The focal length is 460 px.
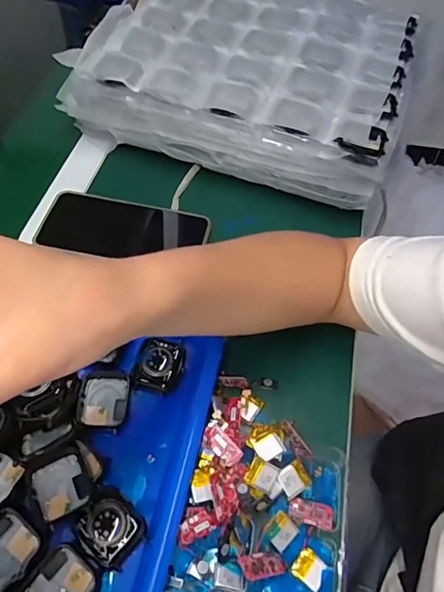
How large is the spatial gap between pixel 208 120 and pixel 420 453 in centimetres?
39.1

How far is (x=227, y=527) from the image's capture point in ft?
0.987

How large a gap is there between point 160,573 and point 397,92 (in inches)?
18.67

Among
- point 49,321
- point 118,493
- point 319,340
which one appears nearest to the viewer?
point 49,321

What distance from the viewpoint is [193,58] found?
0.486 m

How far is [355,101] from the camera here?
0.449 m

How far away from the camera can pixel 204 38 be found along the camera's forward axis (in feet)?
1.649

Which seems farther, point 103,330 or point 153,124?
point 153,124

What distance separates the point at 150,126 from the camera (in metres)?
0.471

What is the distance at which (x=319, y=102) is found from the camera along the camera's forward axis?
17.59 inches

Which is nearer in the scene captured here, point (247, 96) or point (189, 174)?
point (247, 96)

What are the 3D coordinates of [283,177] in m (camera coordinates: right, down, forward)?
(0.060, -0.118, 0.460)

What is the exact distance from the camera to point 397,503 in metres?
0.445

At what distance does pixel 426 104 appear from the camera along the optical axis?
3.573 feet

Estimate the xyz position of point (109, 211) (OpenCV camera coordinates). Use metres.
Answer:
(-0.112, -0.084, 0.458)

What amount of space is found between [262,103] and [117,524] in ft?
1.239

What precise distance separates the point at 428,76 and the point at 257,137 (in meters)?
0.775

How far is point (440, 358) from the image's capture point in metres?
0.311

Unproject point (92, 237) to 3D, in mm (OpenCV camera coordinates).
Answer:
(-124, -56, 438)

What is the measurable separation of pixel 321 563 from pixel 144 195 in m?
0.407

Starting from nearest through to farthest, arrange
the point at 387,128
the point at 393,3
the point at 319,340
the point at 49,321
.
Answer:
the point at 49,321
the point at 319,340
the point at 387,128
the point at 393,3

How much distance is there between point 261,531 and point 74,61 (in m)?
0.477

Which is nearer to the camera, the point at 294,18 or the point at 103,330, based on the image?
the point at 103,330
